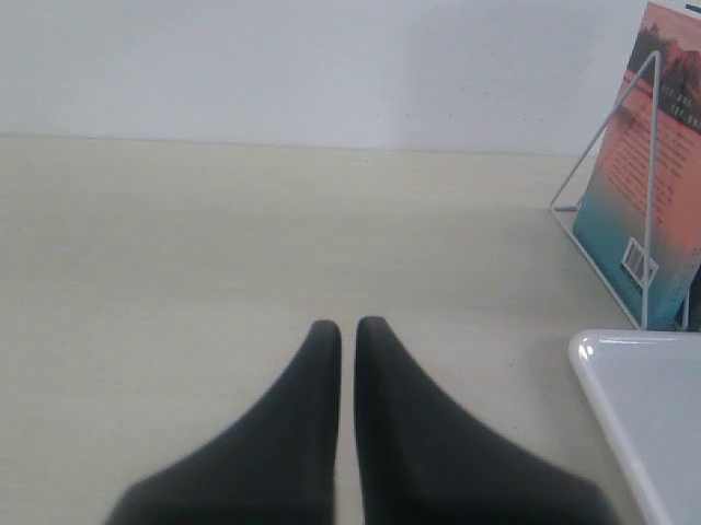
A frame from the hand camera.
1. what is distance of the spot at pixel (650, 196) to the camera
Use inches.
About 16.3 inches.
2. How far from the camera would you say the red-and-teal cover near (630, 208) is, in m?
About 0.442 meters.
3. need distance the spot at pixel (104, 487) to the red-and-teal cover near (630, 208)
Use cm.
About 42.2 centimeters.
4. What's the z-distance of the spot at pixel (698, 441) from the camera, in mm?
About 330 millimeters.
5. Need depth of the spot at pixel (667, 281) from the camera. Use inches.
About 15.6 inches.
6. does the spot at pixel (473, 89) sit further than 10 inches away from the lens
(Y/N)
Y.
